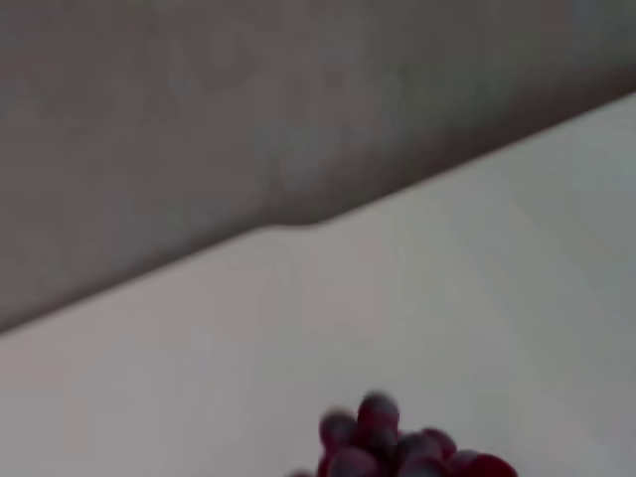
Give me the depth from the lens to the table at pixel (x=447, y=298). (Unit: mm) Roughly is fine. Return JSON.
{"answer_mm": 447}
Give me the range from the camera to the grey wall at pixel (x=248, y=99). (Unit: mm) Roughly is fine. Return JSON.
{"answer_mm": 437}
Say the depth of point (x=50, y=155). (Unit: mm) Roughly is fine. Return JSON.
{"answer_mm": 410}
